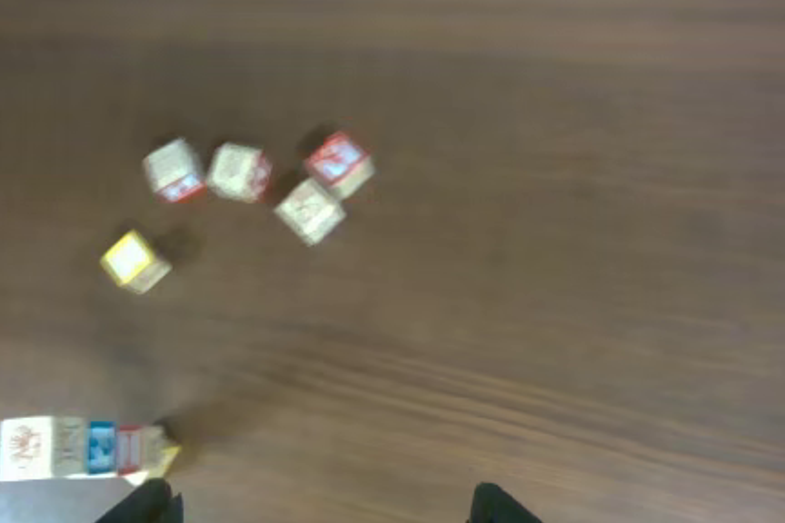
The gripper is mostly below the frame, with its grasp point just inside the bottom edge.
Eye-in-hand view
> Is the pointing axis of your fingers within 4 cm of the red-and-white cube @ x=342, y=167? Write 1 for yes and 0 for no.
1
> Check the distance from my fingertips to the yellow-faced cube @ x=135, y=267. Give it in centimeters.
36.7
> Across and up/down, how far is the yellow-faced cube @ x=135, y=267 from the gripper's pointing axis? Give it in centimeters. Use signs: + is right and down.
-13.6, 9.0
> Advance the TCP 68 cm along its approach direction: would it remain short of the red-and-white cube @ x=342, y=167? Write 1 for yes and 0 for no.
0
